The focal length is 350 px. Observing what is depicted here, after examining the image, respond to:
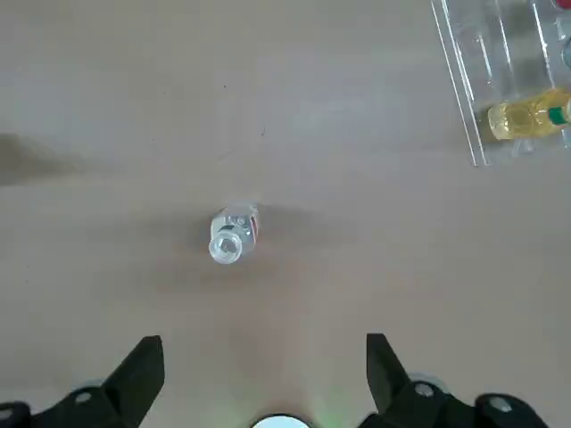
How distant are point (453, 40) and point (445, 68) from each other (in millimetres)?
45

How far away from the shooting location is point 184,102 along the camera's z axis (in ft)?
1.942

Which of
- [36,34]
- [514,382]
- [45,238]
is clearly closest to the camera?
[36,34]

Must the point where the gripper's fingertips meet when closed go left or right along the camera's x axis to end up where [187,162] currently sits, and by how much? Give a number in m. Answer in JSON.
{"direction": "left", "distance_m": 0.166}

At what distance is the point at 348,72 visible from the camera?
0.582 m

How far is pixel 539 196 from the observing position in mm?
615

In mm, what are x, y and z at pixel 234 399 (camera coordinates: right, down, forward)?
(-105, 369, 689)

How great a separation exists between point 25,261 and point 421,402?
0.760 m

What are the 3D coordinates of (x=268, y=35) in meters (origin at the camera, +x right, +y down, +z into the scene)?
(-0.031, -0.300, 0.572)

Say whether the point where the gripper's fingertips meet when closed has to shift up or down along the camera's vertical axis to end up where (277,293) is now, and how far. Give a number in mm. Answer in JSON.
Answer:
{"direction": "down", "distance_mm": 93}

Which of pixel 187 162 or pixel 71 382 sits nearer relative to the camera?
pixel 187 162

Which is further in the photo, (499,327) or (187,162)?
(499,327)

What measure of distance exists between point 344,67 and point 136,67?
0.352 m

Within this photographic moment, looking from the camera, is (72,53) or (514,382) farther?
(514,382)

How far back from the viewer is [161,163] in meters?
0.610

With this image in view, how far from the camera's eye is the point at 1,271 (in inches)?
25.31

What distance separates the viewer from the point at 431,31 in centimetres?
56.9

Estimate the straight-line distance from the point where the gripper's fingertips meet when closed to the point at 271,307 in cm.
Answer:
51.4

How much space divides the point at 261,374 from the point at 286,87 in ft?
1.776

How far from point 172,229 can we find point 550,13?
73.5 centimetres

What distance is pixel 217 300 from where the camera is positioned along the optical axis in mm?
654

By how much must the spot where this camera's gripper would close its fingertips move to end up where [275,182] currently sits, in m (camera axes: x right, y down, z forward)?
(-0.012, -0.114, 0.459)

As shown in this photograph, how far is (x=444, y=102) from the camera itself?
1.932 ft

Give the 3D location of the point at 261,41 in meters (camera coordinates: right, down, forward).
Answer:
(-0.041, -0.291, 0.574)

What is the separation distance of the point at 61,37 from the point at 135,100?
0.154 m

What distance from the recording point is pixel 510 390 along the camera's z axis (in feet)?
2.241

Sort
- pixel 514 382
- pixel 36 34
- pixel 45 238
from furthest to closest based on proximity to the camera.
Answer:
pixel 514 382, pixel 45 238, pixel 36 34
